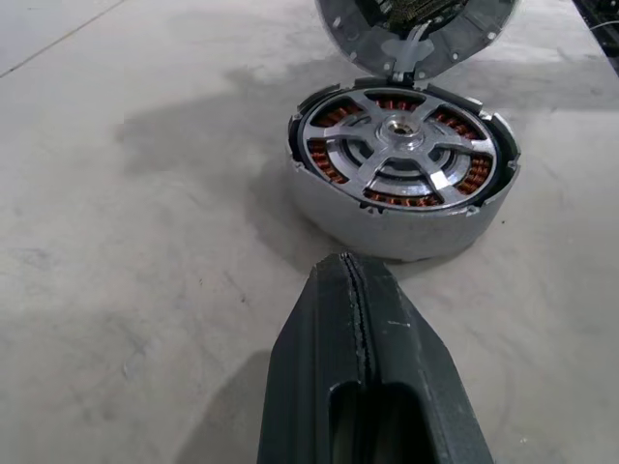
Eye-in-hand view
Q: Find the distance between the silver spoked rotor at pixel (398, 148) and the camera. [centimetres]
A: I'd say 14cm.
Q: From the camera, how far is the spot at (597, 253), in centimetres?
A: It's about 14cm away.
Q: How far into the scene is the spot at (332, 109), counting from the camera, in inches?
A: Roughly 6in from the viewpoint.
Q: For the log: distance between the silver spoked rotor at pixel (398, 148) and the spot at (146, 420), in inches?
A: The distance is about 5in.
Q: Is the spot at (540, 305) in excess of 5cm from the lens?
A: Yes
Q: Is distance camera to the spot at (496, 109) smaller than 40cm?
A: Yes
